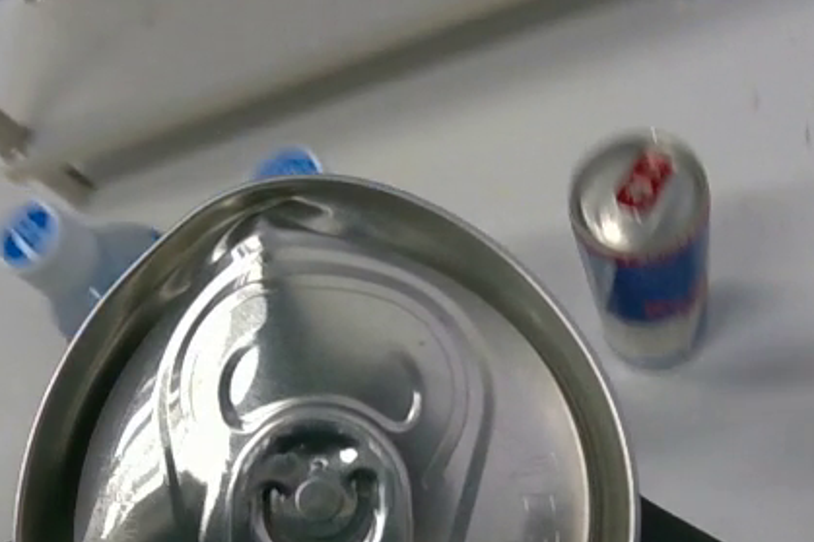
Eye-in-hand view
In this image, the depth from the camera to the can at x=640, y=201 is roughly 287 millimeters.
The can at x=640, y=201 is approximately 48 millimeters in width.
